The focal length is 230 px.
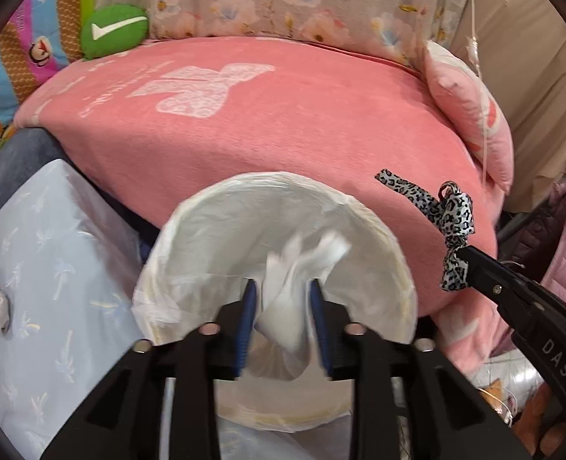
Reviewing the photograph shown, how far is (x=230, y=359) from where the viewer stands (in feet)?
0.23

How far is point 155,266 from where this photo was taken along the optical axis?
0.18 meters

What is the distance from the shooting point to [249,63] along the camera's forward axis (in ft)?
1.37

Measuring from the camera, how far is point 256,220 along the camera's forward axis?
297 mm

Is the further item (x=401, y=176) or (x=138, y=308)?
(x=401, y=176)

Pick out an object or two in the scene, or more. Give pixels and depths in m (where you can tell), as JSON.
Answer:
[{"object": "white bag", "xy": [189, 251], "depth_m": 0.242}, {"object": "white cloth", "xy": [295, 282]}, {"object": "pale blue sheet", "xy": [47, 267]}, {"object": "pink blanket", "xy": [280, 124], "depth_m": 0.280}]

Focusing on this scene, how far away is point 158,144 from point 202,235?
0.15 m

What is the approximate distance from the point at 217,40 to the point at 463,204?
2.847 feet

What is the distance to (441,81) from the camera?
1.004 feet

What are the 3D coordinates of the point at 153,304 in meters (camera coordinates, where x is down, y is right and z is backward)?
(0.060, -0.104, -0.159)

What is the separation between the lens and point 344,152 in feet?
0.86

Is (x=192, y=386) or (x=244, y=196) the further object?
(x=244, y=196)

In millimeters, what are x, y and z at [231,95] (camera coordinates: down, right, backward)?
(-211, -82, -314)

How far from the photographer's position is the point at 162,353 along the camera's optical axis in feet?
0.23

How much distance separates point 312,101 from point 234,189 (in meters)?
0.21

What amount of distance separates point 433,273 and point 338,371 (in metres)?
0.30

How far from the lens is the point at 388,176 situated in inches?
6.10

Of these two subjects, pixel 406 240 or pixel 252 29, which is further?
pixel 252 29
